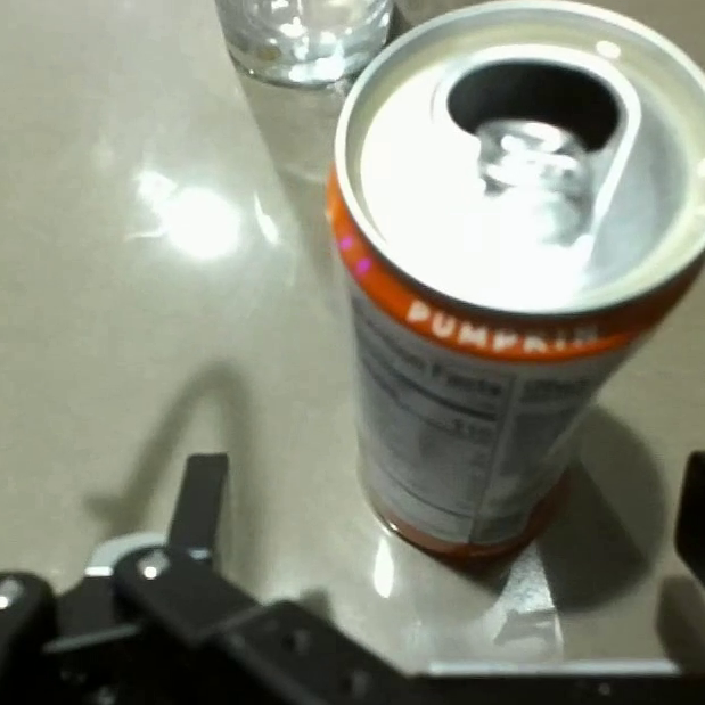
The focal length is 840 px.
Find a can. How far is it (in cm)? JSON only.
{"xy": [470, 419], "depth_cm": 13.6}
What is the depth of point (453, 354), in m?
0.119
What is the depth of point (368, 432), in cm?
18.3
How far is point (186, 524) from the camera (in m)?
0.131
